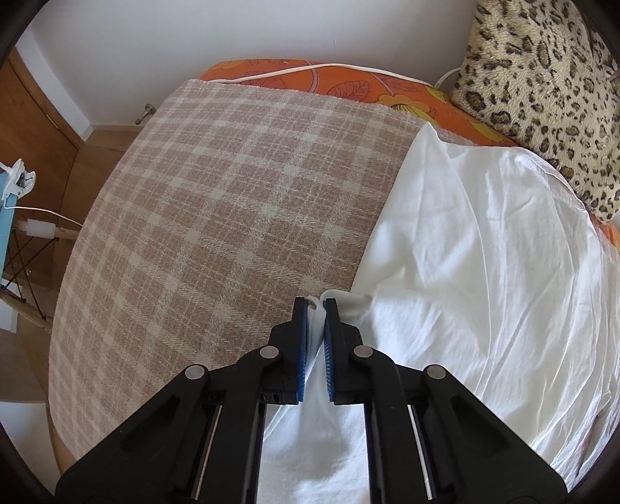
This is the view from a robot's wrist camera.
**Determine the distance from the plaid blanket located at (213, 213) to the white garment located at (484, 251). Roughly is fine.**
204 millimetres

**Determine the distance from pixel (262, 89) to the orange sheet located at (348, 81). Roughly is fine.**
101 millimetres

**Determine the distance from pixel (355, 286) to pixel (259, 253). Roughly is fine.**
67 millimetres

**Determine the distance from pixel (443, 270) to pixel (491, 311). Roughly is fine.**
51 millimetres

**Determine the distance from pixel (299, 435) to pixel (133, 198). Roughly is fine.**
245 millimetres

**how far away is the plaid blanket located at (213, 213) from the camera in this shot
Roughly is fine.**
171 millimetres

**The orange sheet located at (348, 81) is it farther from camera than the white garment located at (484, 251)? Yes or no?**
yes

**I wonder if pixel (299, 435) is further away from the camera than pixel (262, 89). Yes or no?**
no

